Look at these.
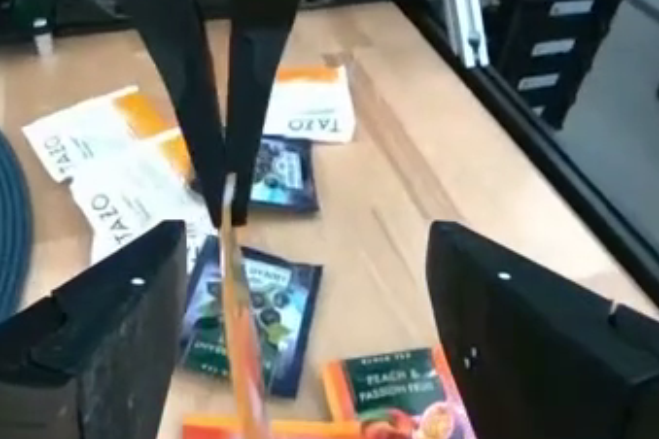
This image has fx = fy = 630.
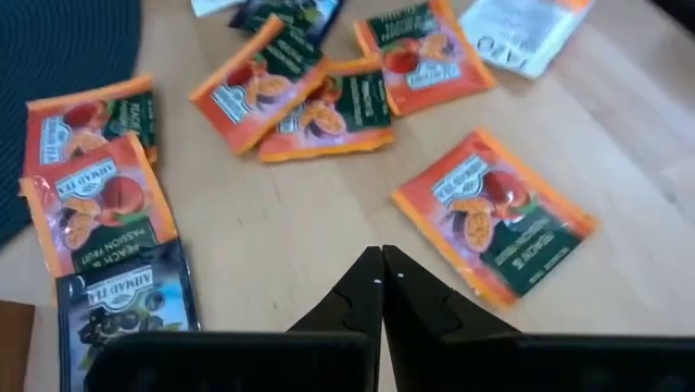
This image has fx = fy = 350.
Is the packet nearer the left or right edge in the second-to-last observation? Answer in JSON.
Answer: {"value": "left"}
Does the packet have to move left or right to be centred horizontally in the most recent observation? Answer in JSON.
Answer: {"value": "left"}
